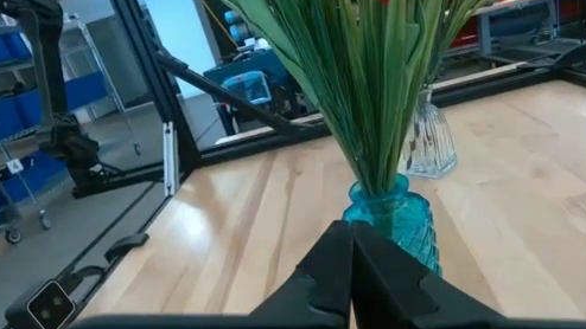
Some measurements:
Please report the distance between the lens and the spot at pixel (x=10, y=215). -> about 134.3 in
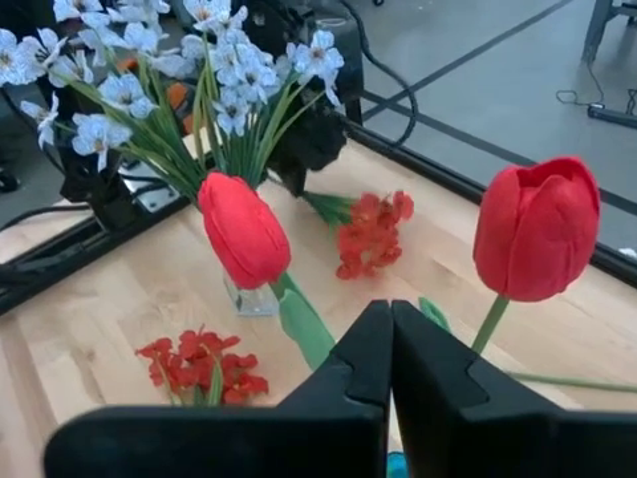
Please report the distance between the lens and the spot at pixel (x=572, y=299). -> about 17.5 in
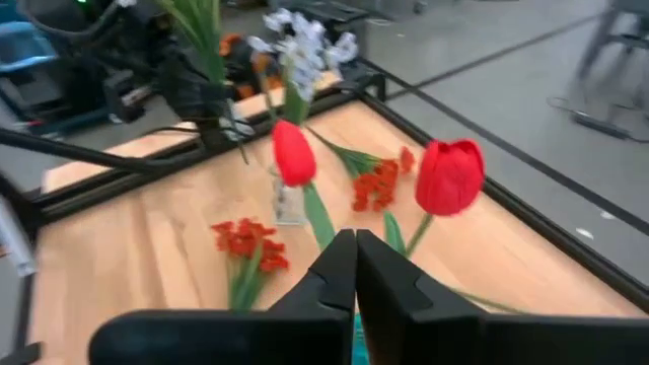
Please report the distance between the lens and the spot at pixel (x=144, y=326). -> about 1.4 in
